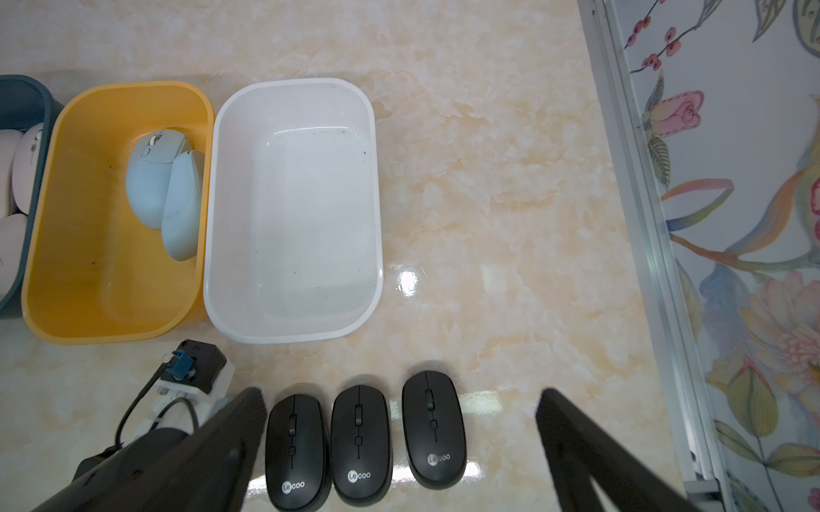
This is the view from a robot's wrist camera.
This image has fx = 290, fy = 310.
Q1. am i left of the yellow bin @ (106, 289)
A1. no

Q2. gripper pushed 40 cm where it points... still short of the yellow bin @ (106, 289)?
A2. no

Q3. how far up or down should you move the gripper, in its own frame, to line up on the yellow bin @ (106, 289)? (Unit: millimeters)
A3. down 95 mm

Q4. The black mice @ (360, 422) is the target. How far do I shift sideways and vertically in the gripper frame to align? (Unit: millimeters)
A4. left 40 mm, down 174 mm

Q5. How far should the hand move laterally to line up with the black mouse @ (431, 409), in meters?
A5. right 0.028 m

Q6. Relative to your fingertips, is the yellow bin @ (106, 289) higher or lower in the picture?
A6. higher

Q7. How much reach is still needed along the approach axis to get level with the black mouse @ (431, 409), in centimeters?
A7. about 11.8 cm

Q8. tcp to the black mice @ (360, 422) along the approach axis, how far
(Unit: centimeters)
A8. about 11.2 cm

